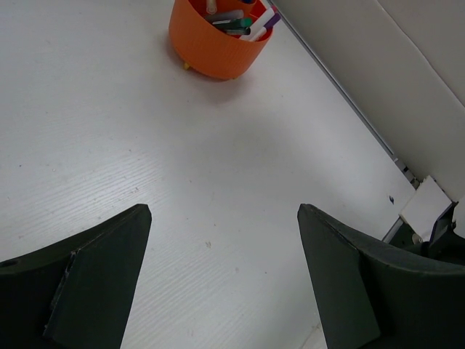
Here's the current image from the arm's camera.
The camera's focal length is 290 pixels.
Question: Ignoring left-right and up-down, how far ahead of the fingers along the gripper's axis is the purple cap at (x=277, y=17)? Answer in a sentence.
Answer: Along where the gripper points, the separation between its tips and the purple cap at (x=277, y=17) is 14.9in.

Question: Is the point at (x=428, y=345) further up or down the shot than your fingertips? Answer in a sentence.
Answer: The point at (x=428, y=345) is further down in the shot.

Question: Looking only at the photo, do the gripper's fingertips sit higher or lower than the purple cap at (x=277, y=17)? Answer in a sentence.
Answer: In the photo, the gripper's fingertips appear lower than the purple cap at (x=277, y=17).

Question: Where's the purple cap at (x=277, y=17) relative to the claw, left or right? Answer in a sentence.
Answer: Measured against the claw, the purple cap at (x=277, y=17) lies right.

